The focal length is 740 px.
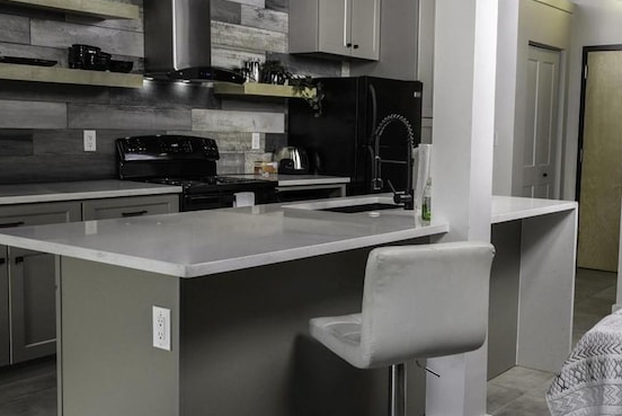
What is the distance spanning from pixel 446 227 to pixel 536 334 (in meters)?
1.46

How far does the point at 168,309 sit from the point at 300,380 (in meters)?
0.66

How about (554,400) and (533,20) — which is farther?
(533,20)

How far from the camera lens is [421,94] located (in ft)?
20.0

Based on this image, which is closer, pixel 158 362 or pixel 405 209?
pixel 158 362

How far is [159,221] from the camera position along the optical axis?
283 centimetres

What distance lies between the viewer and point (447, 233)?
2.91m

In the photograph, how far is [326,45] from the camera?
5743 millimetres

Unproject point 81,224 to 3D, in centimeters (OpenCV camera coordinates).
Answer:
(-80, 6, 271)

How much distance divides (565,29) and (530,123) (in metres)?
1.03

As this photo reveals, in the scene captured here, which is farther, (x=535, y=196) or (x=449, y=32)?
(x=535, y=196)

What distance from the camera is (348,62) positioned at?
6384 mm

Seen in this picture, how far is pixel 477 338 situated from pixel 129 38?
10.9ft

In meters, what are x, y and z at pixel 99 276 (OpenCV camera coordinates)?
(-0.67, 0.22, 2.45)

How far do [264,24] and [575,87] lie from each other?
3.23m

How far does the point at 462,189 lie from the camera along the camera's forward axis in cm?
285

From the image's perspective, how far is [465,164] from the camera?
2.83m

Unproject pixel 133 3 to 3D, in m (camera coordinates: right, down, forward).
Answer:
(-1.12, -1.30, 4.86)

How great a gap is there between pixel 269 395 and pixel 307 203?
1.19m

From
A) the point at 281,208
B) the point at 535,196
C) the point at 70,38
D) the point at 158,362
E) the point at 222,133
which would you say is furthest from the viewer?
the point at 535,196

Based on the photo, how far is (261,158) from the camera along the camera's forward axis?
5.76m

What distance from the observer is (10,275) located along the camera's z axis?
148 inches

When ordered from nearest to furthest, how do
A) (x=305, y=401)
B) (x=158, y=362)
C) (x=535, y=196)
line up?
(x=158, y=362) → (x=305, y=401) → (x=535, y=196)
